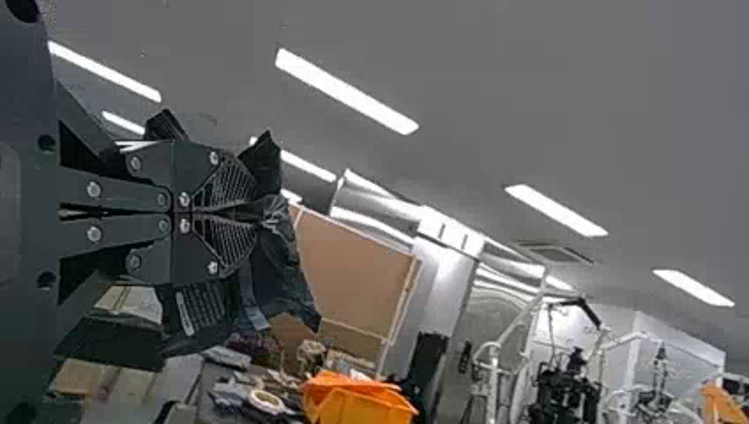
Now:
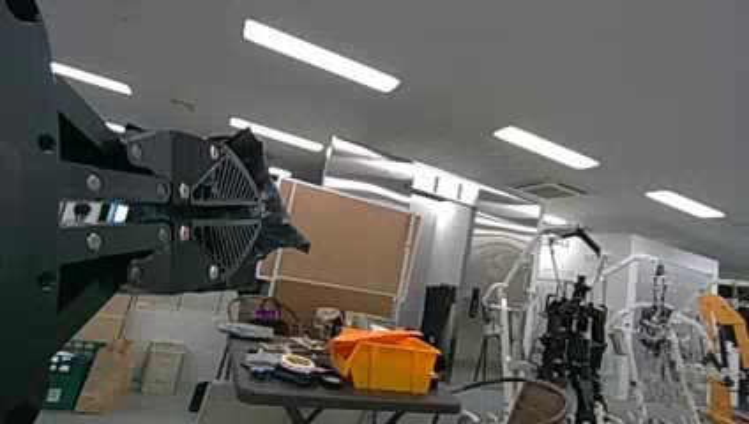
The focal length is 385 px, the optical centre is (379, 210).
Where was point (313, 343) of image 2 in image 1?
[289, 380]
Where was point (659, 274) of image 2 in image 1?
[660, 358]
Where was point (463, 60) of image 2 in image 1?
[483, 115]
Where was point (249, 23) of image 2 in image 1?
[282, 52]
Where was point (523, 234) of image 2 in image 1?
[524, 293]
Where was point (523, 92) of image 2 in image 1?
[539, 154]
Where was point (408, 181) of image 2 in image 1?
[414, 223]
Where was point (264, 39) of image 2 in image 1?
[293, 69]
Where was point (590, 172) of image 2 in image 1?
[598, 241]
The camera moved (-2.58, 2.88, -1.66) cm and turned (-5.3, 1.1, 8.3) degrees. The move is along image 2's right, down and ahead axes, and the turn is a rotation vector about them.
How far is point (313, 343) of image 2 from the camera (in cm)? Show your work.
Match in image 1: (289, 380)
Lens distortion: small
With the camera's turn undone = (289, 380) rotated by (5.3, -1.1, -8.3) degrees = (307, 351)
Parallax in y = 351 − 343 = 8 px, too small to triangulate
Depth by eye ≈ 165.1 cm
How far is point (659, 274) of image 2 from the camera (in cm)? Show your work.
Match in image 1: (660, 358)
Lens distortion: small
With the camera's turn undone = (660, 358) rotated by (5.3, -1.1, -8.3) degrees = (657, 277)
Parallax in y = 277 − 274 = 3 px, too small to triangulate
Depth by eye ≈ 341.8 cm
